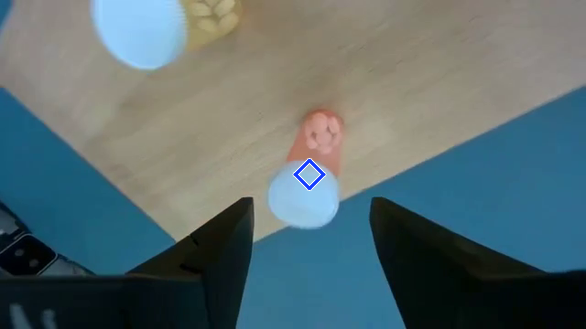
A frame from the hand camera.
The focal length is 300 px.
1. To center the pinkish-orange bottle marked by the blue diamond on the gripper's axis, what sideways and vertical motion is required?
0.4 centimetres to the left, 1.5 centimetres up
